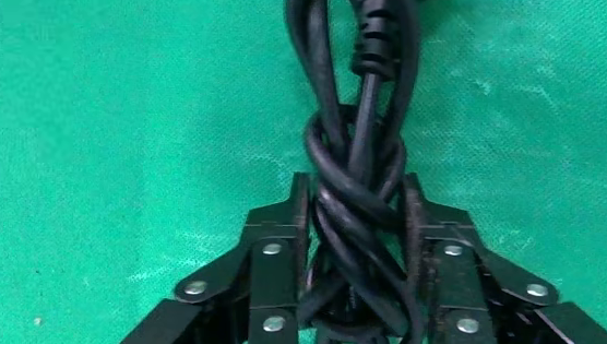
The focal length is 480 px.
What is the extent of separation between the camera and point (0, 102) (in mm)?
202

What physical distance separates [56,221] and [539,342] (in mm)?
184

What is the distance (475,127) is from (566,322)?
0.078m

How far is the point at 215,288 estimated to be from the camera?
10.8cm

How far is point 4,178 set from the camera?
0.670 feet

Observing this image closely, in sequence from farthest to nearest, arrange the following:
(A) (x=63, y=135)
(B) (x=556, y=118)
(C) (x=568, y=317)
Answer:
(A) (x=63, y=135) → (B) (x=556, y=118) → (C) (x=568, y=317)

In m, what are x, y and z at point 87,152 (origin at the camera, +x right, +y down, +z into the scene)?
(-0.085, -0.008, 0.193)

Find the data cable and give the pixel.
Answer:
[354, 159]

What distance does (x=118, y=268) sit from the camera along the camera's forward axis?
0.637ft

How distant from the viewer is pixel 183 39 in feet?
0.590

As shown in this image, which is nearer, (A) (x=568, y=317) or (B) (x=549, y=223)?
(A) (x=568, y=317)

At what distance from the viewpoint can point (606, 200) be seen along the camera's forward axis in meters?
0.149

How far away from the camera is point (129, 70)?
0.611 ft

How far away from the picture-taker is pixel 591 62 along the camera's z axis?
0.484 feet

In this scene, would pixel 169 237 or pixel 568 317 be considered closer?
pixel 568 317

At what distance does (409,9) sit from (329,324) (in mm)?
100

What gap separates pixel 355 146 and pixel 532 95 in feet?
0.204

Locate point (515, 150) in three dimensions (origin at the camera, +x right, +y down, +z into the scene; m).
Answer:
(0.071, -0.007, 0.154)
